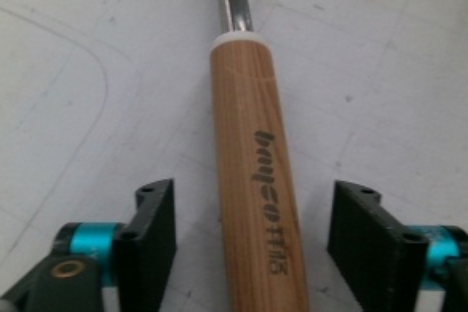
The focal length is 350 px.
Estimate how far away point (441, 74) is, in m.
0.130
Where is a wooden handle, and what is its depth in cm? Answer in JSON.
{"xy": [259, 215], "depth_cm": 9.0}
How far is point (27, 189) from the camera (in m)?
0.114
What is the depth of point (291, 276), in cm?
8.7
